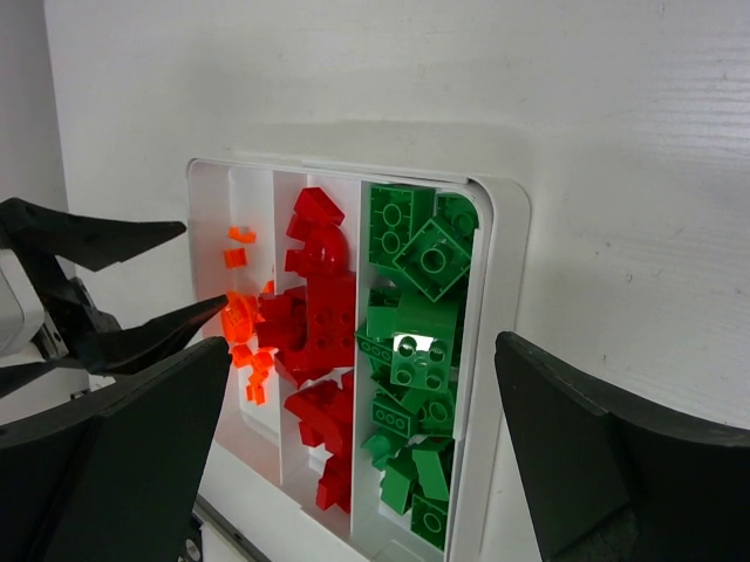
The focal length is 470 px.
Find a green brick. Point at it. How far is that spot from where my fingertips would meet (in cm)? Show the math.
Where the fingertips would meet: at (360, 344), depth ≈ 14.9 cm
Green brick: at (436, 258), depth ≈ 24.4 cm
Forward = object depth − fingertip depth = 24.4 − 14.9 = 9.5 cm
Right of the fingertips ≈ 3.6 cm
Down from the fingertips ≈ -3.3 cm
Straight-line distance = √(forward² + right² + down²) = √(9.5² + 3.6² + (-3.3)²) = 10.7 cm
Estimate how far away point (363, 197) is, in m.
0.271
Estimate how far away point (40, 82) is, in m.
0.684
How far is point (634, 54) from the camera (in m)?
0.205
